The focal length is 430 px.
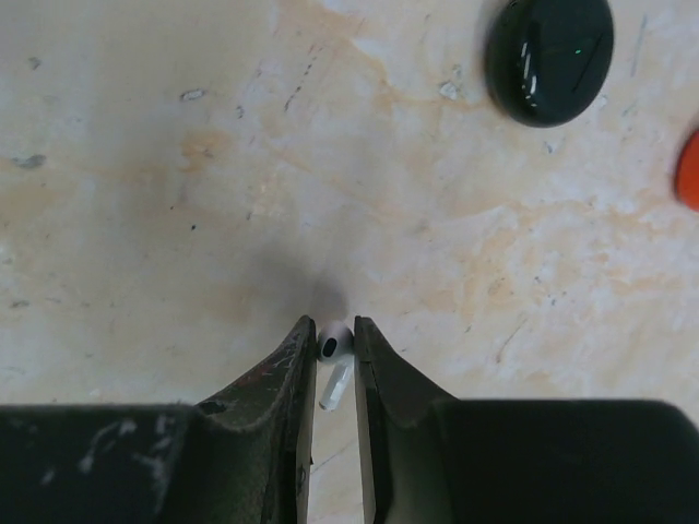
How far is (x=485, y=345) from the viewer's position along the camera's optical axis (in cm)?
20.0

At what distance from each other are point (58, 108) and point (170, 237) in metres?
0.041

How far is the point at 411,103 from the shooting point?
0.144 meters

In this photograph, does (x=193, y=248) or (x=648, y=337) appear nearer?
(x=193, y=248)

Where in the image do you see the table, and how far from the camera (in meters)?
[154, 186], 0.117 meters

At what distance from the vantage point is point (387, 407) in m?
0.073

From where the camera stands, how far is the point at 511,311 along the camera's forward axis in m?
0.200

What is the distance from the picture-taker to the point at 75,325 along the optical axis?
0.120 metres

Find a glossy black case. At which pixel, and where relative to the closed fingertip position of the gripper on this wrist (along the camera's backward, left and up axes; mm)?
(548, 57), offset (10, -69, 89)

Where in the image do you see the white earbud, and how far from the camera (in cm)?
(335, 345), 14.7 cm

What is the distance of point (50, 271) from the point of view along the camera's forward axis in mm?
113

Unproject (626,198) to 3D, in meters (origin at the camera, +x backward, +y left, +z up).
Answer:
(-0.213, -0.139, 0.034)

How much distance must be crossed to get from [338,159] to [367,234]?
0.094 ft

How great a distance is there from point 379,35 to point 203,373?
12.2 centimetres

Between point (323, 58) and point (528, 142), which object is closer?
point (323, 58)

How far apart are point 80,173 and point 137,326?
0.046 m

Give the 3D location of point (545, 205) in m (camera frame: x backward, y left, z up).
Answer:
(-0.189, -0.087, 0.026)

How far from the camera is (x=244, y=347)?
145 millimetres

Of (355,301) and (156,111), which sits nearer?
(156,111)

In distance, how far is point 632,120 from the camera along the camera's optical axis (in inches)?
7.76
